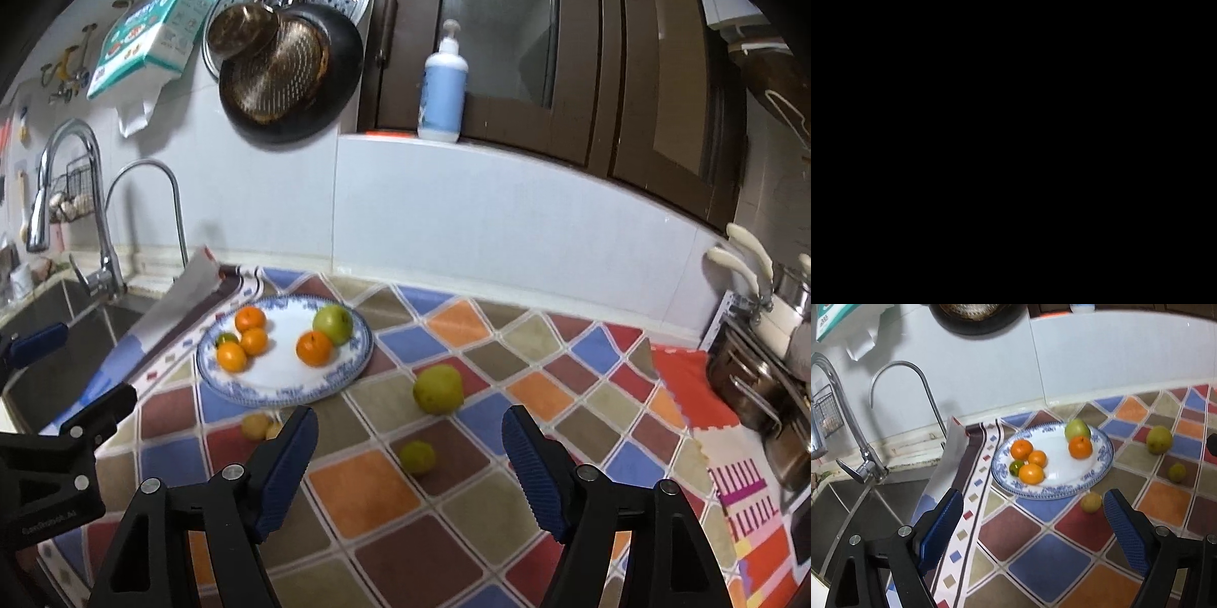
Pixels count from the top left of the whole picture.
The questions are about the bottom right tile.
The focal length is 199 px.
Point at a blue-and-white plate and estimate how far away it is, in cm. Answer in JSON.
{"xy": [1097, 473], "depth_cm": 28.5}
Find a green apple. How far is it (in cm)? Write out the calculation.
Location: (1077, 428)
Opposite edges: (1064, 431), (1088, 427)
Span in the image = √((1088 - 1064)² + (431 - 427)²) = 24 px
True span ≈ 4.5 cm
Distance = focal length · true span / span in the image = 199 · 4.5 / 24 = 37.3 cm
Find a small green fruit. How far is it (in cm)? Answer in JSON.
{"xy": [1177, 472], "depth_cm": 22.9}
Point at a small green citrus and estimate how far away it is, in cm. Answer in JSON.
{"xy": [1016, 468], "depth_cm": 31.4}
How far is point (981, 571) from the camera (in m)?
0.19
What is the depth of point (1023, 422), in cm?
45.3
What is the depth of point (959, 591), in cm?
16.6
